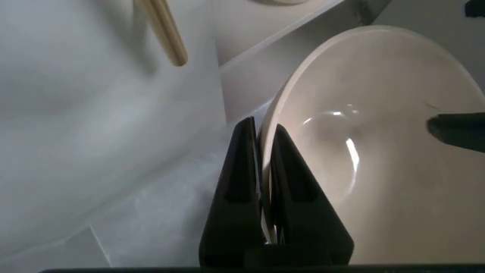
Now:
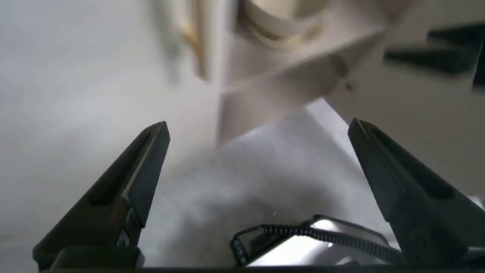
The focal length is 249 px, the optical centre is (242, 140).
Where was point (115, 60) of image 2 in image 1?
[46, 59]
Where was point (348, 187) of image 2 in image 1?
hidden
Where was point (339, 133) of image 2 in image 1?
hidden
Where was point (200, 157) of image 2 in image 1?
[210, 138]
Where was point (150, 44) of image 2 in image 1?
[89, 28]
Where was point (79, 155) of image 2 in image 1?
[63, 167]
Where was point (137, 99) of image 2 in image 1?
[106, 100]
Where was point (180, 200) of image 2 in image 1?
[197, 182]
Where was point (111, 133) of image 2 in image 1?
[90, 141]
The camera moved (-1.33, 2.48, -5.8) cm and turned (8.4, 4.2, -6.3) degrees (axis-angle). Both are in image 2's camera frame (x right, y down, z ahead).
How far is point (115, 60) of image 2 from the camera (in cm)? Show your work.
Match in image 1: (46, 59)
Lens distortion: small
With the camera's turn undone = (46, 59) rotated by (-8.4, -4.2, 6.3) degrees = (33, 72)
Shift in x = 33 - 115 = -82 px
Pixels from centre = 33 - 242 = -209 px
Depth = (focal length * move right - pixels from centre * move ahead) / shift = (249 * (-1.33) - (-209) * (-5.8)) / (-82) = (-331.17 - 1212.2) / (-82) = -1543.37 / (-82) = 18.8 cm
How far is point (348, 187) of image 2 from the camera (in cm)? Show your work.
Match in image 1: hidden, so can't triangulate
Estimated depth: about 79.1 cm
